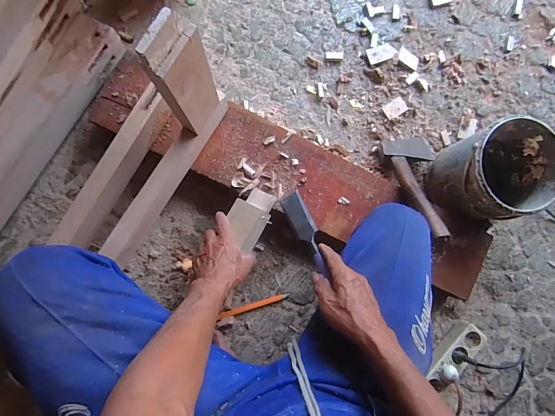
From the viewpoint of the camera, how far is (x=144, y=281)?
680 mm

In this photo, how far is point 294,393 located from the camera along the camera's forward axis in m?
0.402

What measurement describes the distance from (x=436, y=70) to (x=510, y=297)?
1.848ft

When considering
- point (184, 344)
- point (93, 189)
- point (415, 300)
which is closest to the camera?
point (184, 344)

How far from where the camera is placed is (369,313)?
41.7 cm

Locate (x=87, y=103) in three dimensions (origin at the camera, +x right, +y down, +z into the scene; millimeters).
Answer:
(-361, -200, 671)

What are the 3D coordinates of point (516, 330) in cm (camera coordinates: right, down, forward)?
(56.3, 28.8, 72.9)

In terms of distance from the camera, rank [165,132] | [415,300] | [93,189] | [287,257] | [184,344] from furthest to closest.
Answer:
[287,257]
[165,132]
[93,189]
[415,300]
[184,344]

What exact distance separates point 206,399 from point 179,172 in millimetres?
370

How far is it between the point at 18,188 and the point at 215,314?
46.0cm

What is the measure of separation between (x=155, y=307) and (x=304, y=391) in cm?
23.5

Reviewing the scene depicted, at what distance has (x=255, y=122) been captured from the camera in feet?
2.153

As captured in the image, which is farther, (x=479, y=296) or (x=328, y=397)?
(x=479, y=296)

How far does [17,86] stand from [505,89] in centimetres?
101.4

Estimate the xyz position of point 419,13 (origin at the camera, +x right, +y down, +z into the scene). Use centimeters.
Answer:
(33.6, -45.6, 77.5)

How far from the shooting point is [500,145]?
0.704m

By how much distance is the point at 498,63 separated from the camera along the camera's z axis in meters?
0.784

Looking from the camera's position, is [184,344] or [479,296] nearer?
[184,344]

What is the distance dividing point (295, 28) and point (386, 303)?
61.9 centimetres

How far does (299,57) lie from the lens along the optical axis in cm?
75.1

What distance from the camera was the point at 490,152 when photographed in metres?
0.734

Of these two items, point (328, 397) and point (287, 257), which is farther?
point (287, 257)

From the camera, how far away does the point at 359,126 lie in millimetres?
749
